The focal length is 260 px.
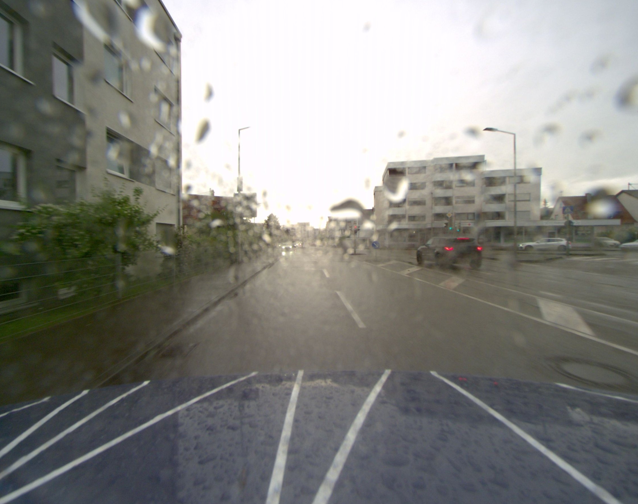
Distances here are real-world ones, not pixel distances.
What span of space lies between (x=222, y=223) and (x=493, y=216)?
4277cm

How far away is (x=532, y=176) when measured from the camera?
41528 mm

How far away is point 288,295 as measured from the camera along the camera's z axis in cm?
772

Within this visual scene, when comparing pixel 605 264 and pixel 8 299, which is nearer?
pixel 8 299

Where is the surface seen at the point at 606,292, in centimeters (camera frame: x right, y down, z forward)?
(835, 117, 819)

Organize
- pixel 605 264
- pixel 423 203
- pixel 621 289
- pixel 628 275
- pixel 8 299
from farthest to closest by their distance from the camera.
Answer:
pixel 423 203 > pixel 605 264 > pixel 628 275 > pixel 621 289 > pixel 8 299

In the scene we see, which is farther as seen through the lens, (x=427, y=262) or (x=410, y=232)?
(x=410, y=232)

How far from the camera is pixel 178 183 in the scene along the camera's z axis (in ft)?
39.3

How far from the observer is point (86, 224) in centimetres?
512

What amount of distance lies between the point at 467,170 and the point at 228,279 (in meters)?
45.9

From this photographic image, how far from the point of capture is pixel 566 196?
58044 millimetres

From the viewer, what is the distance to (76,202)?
594cm

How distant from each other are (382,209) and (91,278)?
5246 cm

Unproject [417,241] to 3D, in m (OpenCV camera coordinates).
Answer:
(17.01, -1.89, 46.48)

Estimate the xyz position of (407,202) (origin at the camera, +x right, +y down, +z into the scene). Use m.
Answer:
(15.34, -8.85, 46.28)

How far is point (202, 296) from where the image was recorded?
709cm

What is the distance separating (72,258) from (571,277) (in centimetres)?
1670

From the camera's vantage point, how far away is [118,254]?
5.70 m

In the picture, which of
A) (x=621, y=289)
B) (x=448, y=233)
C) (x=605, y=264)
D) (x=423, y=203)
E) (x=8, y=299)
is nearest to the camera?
(x=8, y=299)

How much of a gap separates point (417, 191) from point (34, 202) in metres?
47.7

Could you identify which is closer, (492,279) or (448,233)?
(492,279)

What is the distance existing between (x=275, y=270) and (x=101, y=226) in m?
9.31

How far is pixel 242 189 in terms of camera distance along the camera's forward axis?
49.8ft
